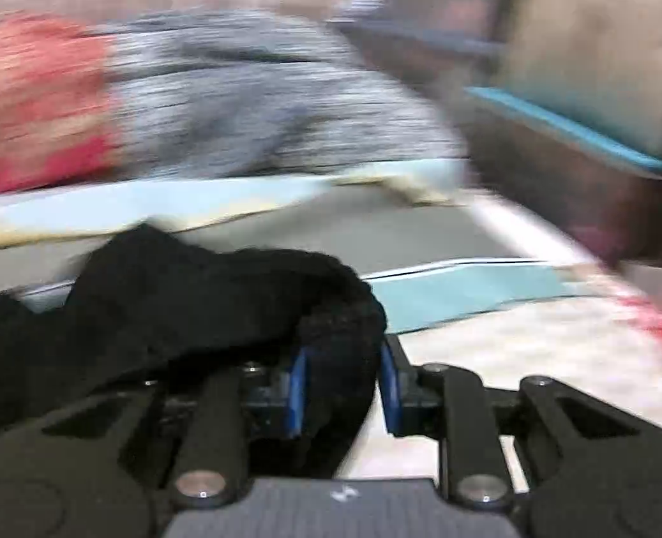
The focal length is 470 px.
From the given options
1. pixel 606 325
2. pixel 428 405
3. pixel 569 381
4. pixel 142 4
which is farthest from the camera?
pixel 142 4

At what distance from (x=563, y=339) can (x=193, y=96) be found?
54.8cm

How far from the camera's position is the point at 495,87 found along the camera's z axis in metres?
0.699

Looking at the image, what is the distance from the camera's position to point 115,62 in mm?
575

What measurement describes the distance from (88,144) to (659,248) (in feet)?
2.482

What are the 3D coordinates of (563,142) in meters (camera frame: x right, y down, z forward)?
(0.313, -0.166, 0.570)

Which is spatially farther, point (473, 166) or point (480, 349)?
point (473, 166)

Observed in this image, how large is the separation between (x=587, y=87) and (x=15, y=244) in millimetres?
735

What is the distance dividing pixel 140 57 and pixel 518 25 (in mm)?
565

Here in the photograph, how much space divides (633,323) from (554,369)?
0.159 m

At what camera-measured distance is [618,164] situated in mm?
502

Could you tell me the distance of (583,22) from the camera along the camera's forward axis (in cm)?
50.6

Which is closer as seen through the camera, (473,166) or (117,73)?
(117,73)

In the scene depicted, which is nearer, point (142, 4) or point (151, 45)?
point (151, 45)

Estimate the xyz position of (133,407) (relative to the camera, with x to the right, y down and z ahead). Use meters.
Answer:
(-0.035, 0.025, 0.077)

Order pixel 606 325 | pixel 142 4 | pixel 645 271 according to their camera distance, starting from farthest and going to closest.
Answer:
pixel 142 4, pixel 645 271, pixel 606 325

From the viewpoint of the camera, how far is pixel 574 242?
1.956ft

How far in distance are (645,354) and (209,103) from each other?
2.021 feet

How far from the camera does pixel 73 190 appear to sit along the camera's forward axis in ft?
1.751

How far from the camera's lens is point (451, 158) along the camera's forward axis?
2.235 feet

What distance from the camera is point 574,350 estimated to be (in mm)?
395

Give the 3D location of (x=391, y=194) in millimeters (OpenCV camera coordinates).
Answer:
(79, -96, 611)

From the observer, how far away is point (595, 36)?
497 millimetres
